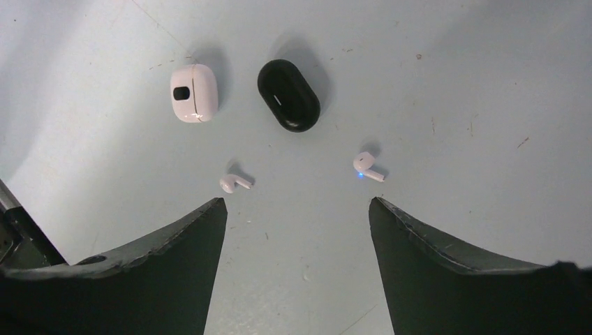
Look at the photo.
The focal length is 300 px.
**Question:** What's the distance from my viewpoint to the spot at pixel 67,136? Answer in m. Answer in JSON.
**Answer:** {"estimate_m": 0.35}

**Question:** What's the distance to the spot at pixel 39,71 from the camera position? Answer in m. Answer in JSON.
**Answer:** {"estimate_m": 0.35}

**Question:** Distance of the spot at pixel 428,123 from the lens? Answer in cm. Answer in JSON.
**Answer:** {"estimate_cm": 25}

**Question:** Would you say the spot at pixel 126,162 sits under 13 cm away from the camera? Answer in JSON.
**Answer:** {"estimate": false}

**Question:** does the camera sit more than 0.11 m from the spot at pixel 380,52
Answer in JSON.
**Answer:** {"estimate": true}

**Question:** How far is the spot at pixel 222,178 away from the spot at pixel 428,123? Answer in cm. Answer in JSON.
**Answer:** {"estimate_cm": 19}

